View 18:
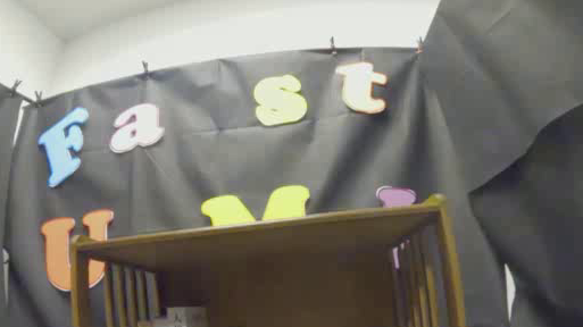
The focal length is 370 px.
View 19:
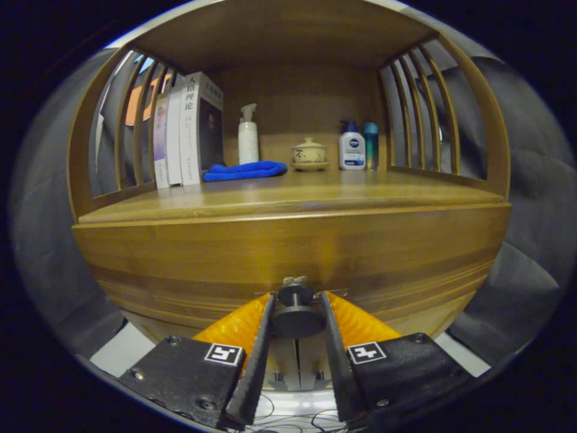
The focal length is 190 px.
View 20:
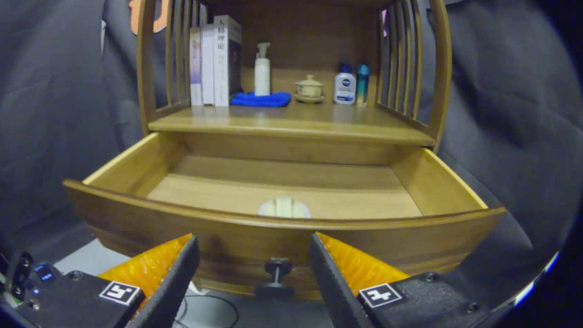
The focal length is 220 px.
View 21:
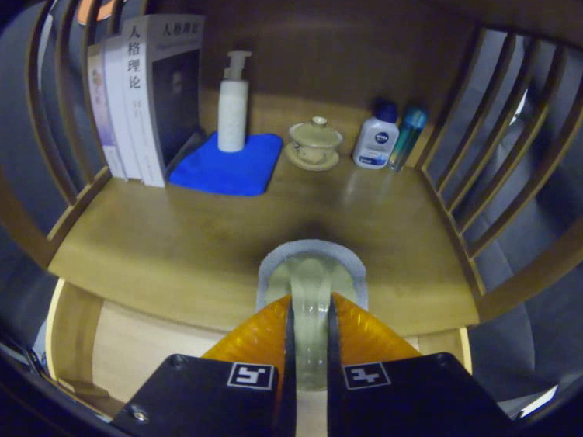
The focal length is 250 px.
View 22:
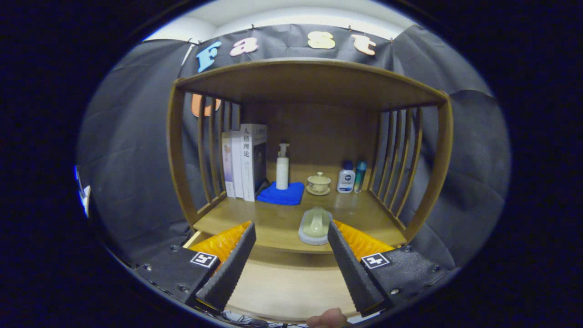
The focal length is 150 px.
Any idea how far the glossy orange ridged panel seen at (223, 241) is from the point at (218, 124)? 0.40 m
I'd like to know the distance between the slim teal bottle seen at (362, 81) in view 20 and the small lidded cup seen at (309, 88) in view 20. 0.18 m
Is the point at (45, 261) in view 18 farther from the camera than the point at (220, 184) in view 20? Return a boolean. True
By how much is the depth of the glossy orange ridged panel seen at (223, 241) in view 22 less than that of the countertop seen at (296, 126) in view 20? 0.27 m
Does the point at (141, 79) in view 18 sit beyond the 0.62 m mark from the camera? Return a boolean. True
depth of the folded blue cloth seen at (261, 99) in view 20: 0.52 m
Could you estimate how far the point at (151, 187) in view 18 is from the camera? 1.20 m
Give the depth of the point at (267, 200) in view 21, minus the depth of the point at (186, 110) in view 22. -0.39 m
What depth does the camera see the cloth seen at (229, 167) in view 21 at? 0.34 m
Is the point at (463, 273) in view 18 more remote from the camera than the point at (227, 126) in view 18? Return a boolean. False
